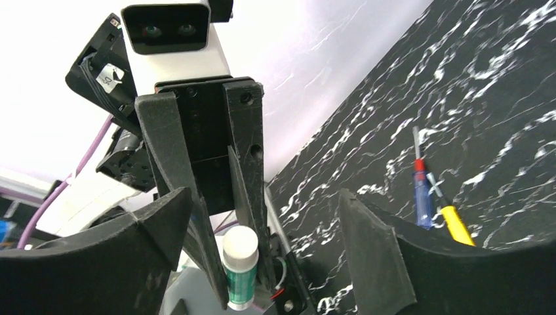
Prompt: Should you shift left or right to be lined up with the small white cap at (240, 243)?
Response: Left.

